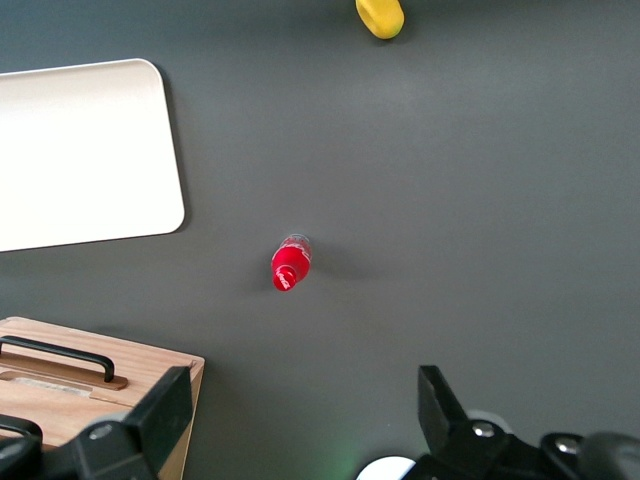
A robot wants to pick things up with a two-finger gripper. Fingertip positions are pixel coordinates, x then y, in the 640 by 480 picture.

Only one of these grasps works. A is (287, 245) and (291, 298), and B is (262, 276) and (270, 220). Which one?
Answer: A

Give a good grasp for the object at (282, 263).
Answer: [[264, 265], [311, 276]]

